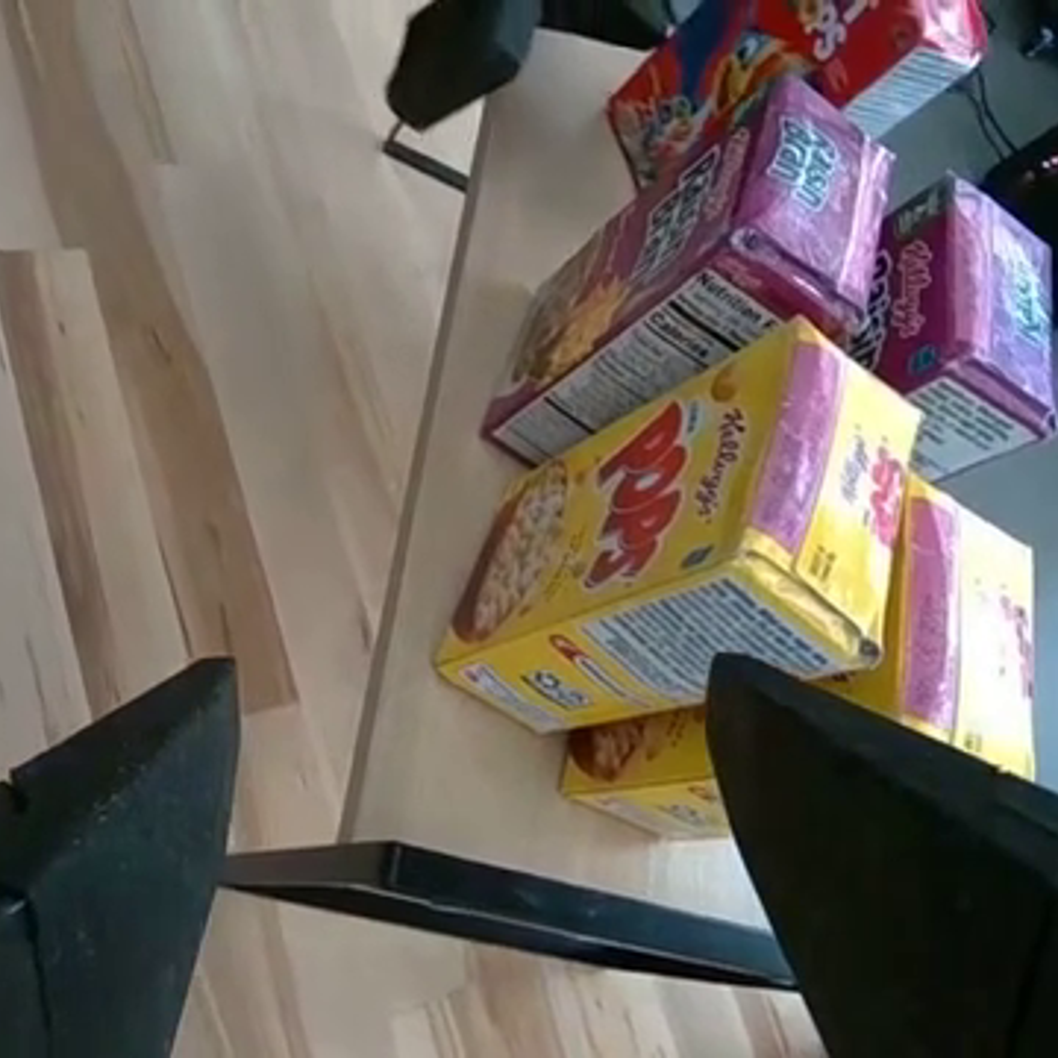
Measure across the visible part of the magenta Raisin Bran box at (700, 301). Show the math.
Physical span ≈ 13.4 cm
Edges: (519, 454), (884, 148)
Apparent span = sqrt((884 - 519)^2 + (454 - 148)^2) = 476 px
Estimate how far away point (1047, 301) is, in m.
0.271
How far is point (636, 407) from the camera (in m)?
0.277
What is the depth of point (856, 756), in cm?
7.8
